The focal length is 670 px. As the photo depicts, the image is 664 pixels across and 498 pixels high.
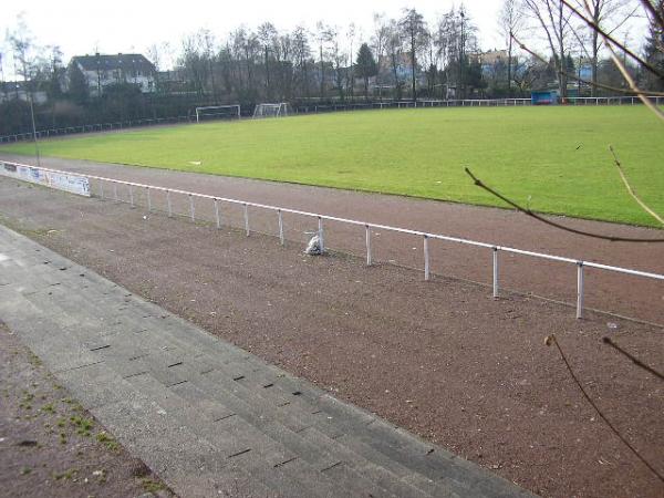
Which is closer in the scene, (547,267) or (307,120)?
(547,267)

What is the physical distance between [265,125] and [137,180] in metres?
39.8

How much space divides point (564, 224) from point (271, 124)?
57.7 metres

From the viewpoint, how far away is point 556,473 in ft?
20.6

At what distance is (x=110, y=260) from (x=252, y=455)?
1085cm

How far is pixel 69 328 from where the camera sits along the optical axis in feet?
36.3

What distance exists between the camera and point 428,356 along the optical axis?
9.33 meters

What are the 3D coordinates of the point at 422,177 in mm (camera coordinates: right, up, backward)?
(3666, 2902, -27062)

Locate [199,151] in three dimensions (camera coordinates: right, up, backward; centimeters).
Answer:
(-910, 674, -4581)

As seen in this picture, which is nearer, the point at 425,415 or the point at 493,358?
the point at 425,415

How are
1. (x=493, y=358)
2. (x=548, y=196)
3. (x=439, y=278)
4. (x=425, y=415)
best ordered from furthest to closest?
1. (x=548, y=196)
2. (x=439, y=278)
3. (x=493, y=358)
4. (x=425, y=415)

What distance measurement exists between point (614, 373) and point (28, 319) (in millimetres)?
9421

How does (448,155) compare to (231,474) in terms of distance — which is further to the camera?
(448,155)

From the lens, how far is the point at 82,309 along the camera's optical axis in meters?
12.2

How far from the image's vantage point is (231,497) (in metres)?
5.95

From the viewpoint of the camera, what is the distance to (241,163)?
3638 cm

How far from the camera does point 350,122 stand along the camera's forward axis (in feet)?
219

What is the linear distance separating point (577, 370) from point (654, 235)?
8.75 metres

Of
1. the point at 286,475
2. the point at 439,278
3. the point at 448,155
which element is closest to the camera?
the point at 286,475

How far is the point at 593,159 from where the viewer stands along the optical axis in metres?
29.1

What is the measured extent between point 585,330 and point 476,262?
14.5 feet

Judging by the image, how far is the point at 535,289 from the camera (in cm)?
1207

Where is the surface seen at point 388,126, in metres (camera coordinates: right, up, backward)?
(4.84, 10.38, -56.53)
